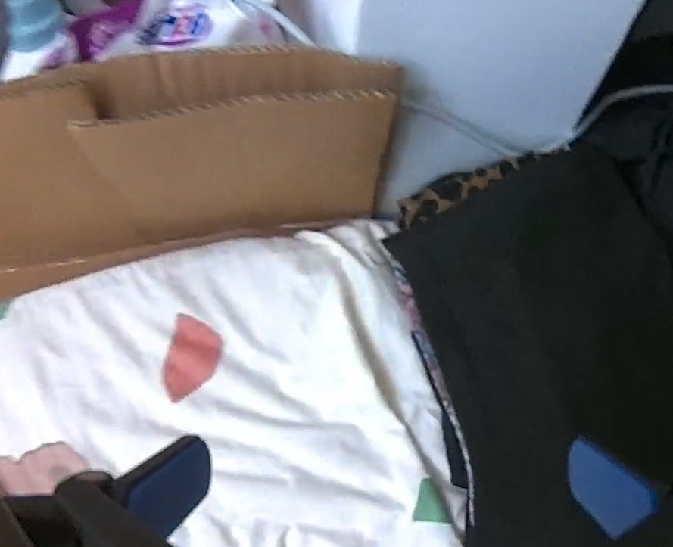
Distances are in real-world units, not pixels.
1. Next, the distance between pixel (336, 125) and pixel (98, 30).
My estimate is 21 centimeters.
2. Next, the distance between pixel (86, 452) and pixel (431, 532).
My estimate is 29 centimeters.
3. Next, the distance between pixel (549, 123) and pixel (179, 279).
My estimate is 38 centimeters.
4. How far into the scene is pixel (98, 30), counting from the camera?
It's roughly 38 centimeters from the lens.
